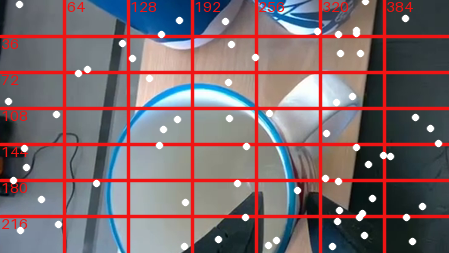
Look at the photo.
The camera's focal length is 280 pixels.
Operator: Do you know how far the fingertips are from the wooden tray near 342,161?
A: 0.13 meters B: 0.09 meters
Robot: B
